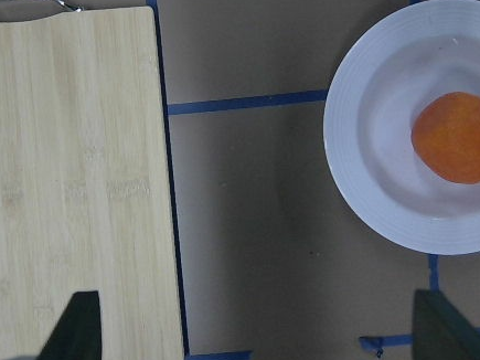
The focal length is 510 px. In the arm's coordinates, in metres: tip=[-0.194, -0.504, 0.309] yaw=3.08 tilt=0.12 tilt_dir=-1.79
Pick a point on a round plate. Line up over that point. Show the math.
Round plate: at (434, 49)
Where the gripper would land: (223, 183)
Error right in the picture ≈ 0.188 m
Error up in the picture ≈ 0.117 m
Picture right, in the arm's axes = (cos(yaw), sin(yaw)) = (cos(3.08), sin(3.08)) = (-0.998, 0.062)
Picture up, in the arm's axes = (-sin(yaw), cos(yaw)) = (-0.062, -0.998)
Move = error right × picture right + error up × picture up = 0.188 × (-0.998, 0.062) + 0.117 × (-0.062, -0.998) = (-0.195, -0.105) m
New position = tip + move = (-0.194, -0.504) + (-0.195, -0.105) = (-0.389, -0.609) m
Length of the move = √((-0.195)² + (-0.105)²) = 0.221 m
Lined up before moving (within 0.02 m)? 0.221 ≥ 0.02, so no
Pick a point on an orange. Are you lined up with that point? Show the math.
Orange: at (460, 135)
Where the gripper would land: (223, 183)
Error right in the picture ≈ 0.187 m
Error up in the picture ≈ 0.042 m
Picture right, in the arm's axes = (cos(yaw), sin(yaw)) = (cos(3.08), sin(3.08)) = (-0.998, 0.062)
Picture up, in the arm's axes = (-sin(yaw), cos(yaw)) = (-0.062, -0.998)
Move = error right × picture right + error up × picture up = 0.187 × (-0.998, 0.062) + 0.042 × (-0.062, -0.998) = (-0.189, -0.030) m
New position = tip + move = (-0.194, -0.504) + (-0.189, -0.030) = (-0.383, -0.534) m
Length of the move = √((-0.189)² + (-0.030)²) = 0.191 m
Lined up (within 0.02 m)? 0.191 ≥ 0.02, so no
